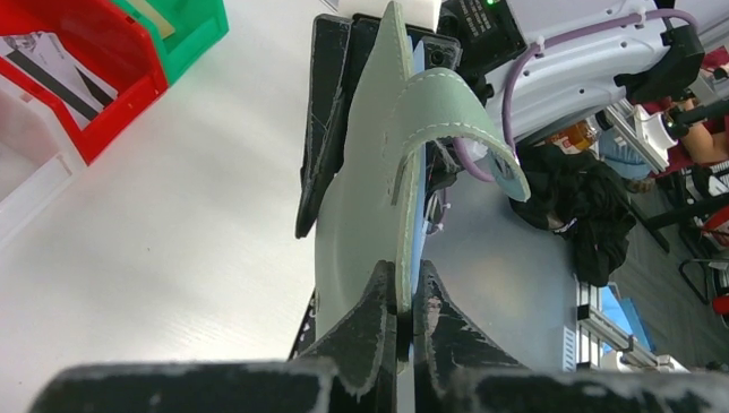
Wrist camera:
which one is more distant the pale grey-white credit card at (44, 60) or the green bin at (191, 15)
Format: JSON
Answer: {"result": "green bin"}
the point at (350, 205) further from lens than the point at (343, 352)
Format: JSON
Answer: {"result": true}
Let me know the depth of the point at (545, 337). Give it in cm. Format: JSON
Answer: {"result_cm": 79.5}
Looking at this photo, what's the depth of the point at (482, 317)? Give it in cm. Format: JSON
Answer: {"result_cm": 71.8}
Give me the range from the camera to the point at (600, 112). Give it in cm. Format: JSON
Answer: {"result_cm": 89.4}
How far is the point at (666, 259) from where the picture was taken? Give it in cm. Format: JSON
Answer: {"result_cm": 341.2}
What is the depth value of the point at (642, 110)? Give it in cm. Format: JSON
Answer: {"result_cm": 142.0}
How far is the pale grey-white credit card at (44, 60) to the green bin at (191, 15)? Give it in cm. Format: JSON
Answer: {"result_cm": 15.9}
